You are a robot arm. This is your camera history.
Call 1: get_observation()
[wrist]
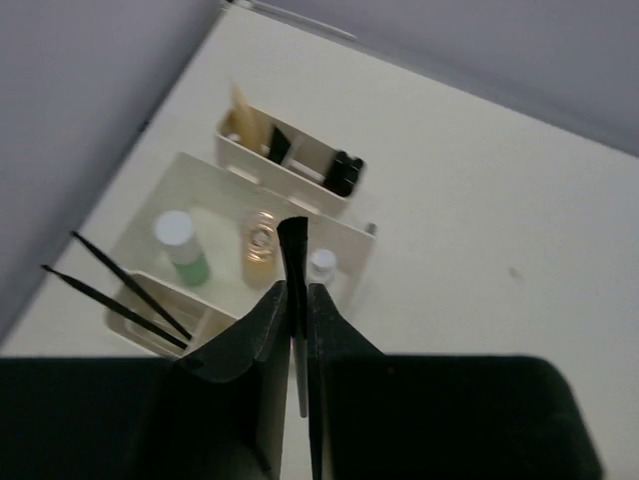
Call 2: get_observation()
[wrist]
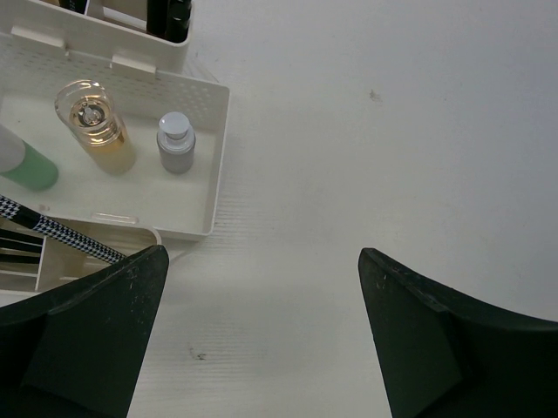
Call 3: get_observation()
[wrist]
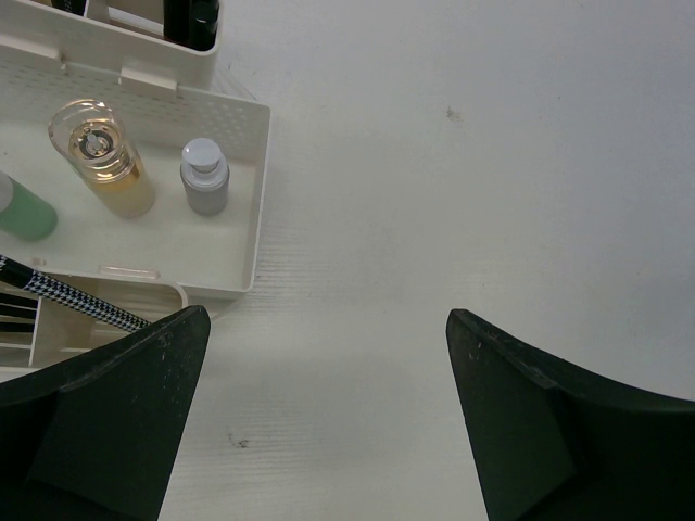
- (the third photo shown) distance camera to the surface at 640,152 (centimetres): 48.5
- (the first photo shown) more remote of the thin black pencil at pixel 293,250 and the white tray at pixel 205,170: white tray
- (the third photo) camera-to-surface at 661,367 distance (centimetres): 45.2
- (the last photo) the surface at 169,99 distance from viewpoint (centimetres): 25.4
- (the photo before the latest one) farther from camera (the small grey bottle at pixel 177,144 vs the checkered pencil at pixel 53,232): small grey bottle
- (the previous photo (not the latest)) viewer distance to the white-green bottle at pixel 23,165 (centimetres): 24.4
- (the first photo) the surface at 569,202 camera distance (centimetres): 51.9
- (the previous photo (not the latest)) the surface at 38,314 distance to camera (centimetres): 7.4
